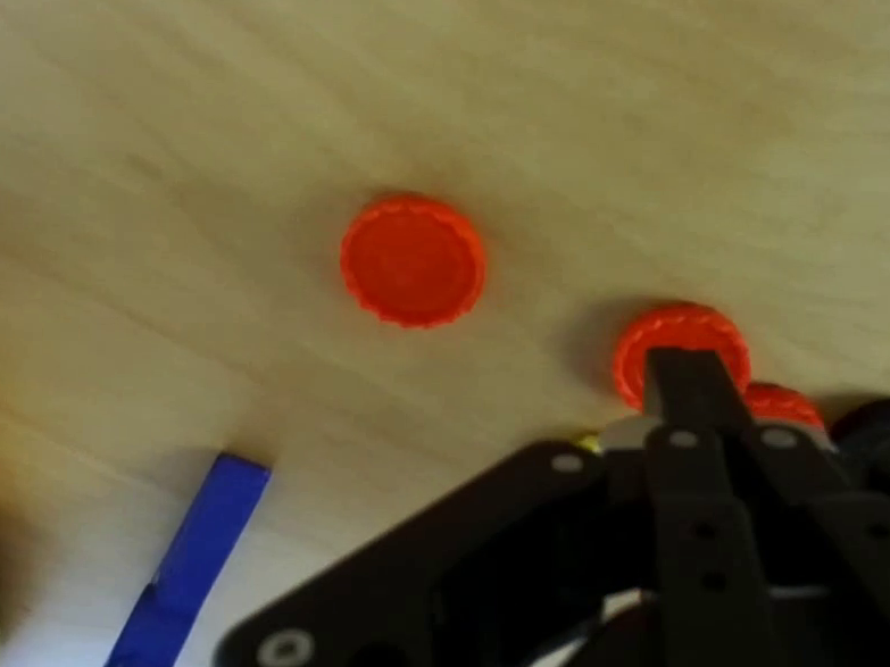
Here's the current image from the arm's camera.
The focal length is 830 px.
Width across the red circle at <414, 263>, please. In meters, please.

Around 0.032 m across.

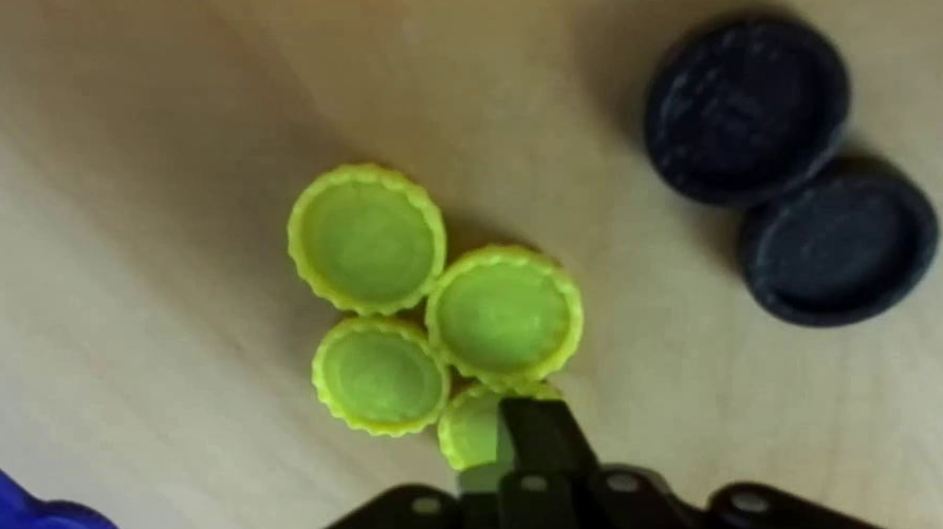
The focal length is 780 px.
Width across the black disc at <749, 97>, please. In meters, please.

Around 0.031 m across.

